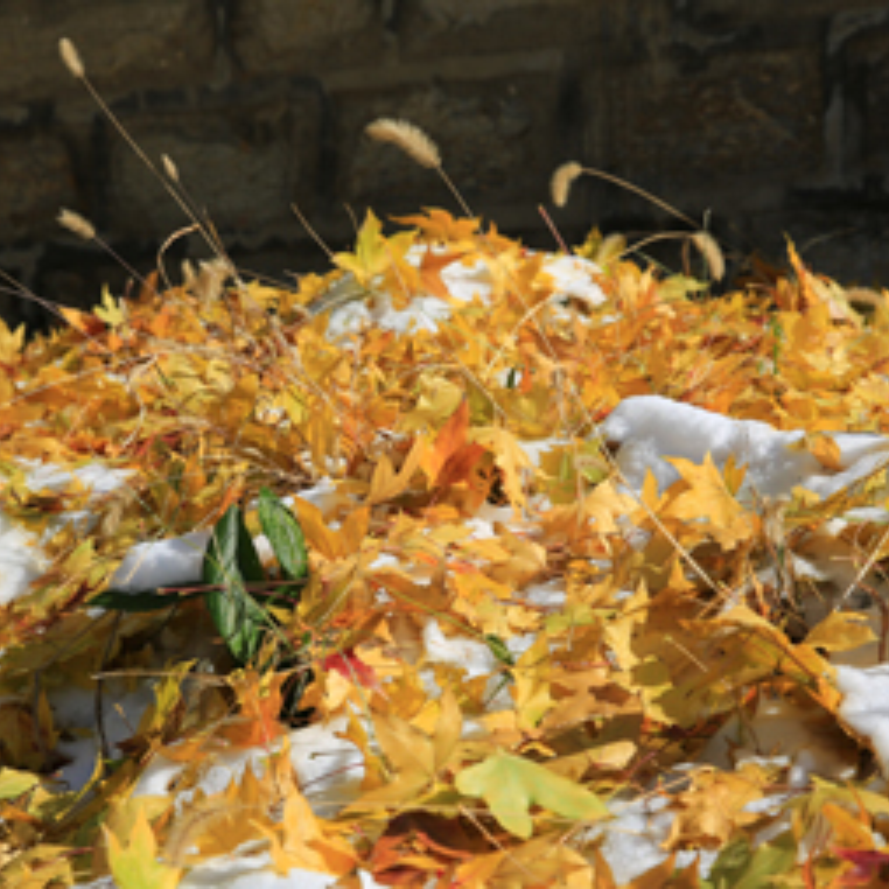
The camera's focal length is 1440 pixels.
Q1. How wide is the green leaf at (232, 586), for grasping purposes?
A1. 24 mm

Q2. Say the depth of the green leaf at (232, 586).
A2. 651 mm

